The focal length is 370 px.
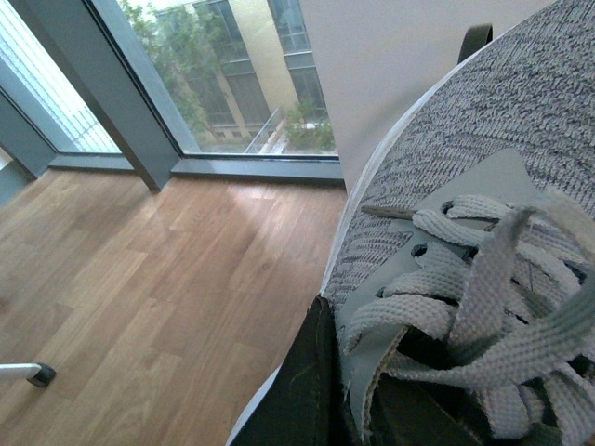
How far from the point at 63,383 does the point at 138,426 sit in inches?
11.75

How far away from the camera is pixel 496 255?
6.6 centimetres

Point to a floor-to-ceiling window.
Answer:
(224, 84)

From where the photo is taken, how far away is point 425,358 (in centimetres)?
7.1

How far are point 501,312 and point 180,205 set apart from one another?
1.44 meters

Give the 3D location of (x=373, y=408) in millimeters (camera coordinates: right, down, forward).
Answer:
(13, 30, 62)

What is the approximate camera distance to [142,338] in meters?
1.00

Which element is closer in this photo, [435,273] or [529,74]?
[435,273]

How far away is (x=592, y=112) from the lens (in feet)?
0.30

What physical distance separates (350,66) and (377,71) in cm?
4.2

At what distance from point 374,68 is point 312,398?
1.698 ft

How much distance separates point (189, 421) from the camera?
800 millimetres

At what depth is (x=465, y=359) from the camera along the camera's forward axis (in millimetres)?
68

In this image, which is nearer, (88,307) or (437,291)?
(437,291)

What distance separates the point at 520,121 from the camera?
0.10 m

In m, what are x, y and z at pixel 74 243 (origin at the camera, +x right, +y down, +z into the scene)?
(-0.858, 0.060, 1.420)

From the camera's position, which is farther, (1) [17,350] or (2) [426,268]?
(1) [17,350]

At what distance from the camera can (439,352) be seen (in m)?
0.07
